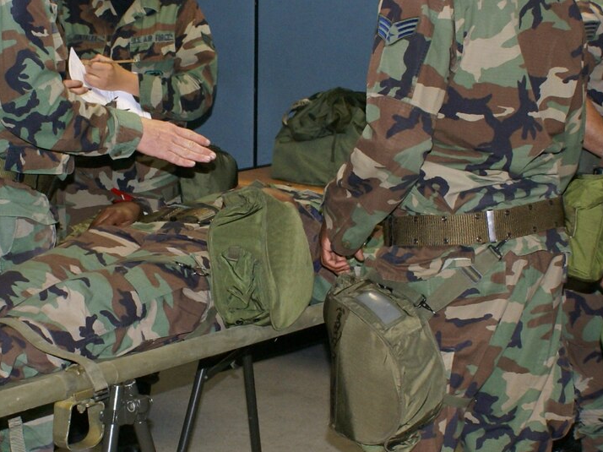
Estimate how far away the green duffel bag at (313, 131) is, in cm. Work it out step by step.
Endpoints: (321, 91), (321, 186)
True size ≈ 29.3 cm
Apparent size = 186 - 91 = 95 px
Focal length ≈ 1280 px
Distance from the camera = focal length · true size / apparent size = 1280 · 29.3 / 95 = 394.8 cm
